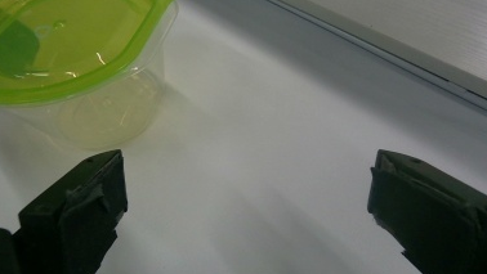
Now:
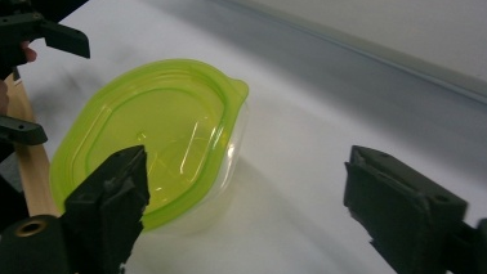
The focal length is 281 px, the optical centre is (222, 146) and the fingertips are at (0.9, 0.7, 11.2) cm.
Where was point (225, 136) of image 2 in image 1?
[149, 27]
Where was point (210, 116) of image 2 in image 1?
[137, 11]
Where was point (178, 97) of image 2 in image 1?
out of view
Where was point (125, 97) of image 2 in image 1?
out of view
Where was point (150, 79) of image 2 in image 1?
out of view
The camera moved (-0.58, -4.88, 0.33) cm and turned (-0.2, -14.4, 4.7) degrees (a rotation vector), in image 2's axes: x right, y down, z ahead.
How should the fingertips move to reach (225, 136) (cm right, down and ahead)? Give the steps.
In image 1: (149, 27)
Lens distortion: small
Without the rotation = (149, 27) rotated by (0.2, 14.4, -4.7) degrees = (212, 33)
Parallax in y = 33 - 136 = -103 px
Pixels from centre = 33 - 146 = -113 px
Depth = (focal length * move down - pixels from centre * move ahead) / parallax = (281 * (-4.88) - (-113) * 0.33) / (-103) = (-1371.28 - (-37.29)) / (-103) = -1333.99 / (-103) = 13.0 cm
Right of the camera = (x - centre x) * depth / focal length = (225 - 222) * 13.0 / 281 = 0.1 cm
Down from the camera = (y - centre y) * depth / focal length = (136 - 146) * 13.0 / 281 = -0.5 cm
From the fingertips = (right, down, depth) - fingertips = (0.1, -0.5, 13.0) - (0.9, 0.7, 11.2) = (-0.8, -1.2, 1.8) cm
Between the fingers? no
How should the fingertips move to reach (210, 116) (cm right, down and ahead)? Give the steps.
In image 1: (137, 11)
Lens distortion: small
Without the rotation = (137, 11) rotated by (0.2, 14.4, -4.7) degrees = (200, 20)
Parallax in y = 20 - 116 = -96 px
Pixels from centre = 20 - 146 = -126 px
Depth = (focal length * move down - pixels from centre * move ahead) / parallax = (281 * (-4.88) - (-126) * 0.33) / (-96) = (-1371.28 - (-41.58)) / (-96) = -1329.7 / (-96) = 13.9 cm
Right of the camera = (x - centre x) * depth / focal length = (210 - 222) * 13.9 / 281 = -0.6 cm
Down from the camera = (y - centre y) * depth / focal length = (116 - 146) * 13.9 / 281 = -1.5 cm
From the fingertips = (right, down, depth) - fingertips = (-0.6, -1.5, 13.9) - (0.9, 0.7, 11.2) = (-1.5, -2.2, 2.7) cm
Between the fingers? no
